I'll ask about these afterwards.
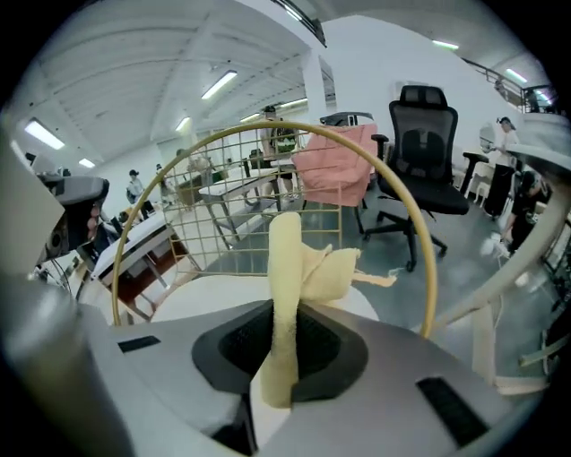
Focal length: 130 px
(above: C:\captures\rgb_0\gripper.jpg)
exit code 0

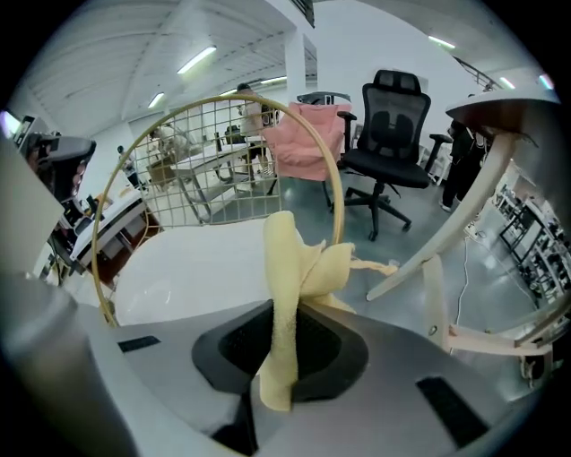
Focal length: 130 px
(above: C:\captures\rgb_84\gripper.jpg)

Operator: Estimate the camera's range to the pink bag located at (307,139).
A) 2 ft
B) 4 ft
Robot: B
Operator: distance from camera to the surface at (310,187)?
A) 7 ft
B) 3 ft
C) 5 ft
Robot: C
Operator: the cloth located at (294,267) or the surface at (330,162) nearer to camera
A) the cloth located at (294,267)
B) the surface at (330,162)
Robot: A
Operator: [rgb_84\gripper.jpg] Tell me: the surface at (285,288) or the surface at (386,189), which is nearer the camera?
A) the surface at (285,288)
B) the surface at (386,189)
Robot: A
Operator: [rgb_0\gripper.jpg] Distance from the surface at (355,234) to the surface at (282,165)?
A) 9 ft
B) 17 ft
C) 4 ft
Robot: C
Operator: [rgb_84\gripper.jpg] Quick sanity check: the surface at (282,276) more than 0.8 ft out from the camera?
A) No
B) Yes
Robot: A
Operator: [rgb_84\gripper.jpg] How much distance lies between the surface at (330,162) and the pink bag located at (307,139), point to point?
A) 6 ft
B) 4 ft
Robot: B
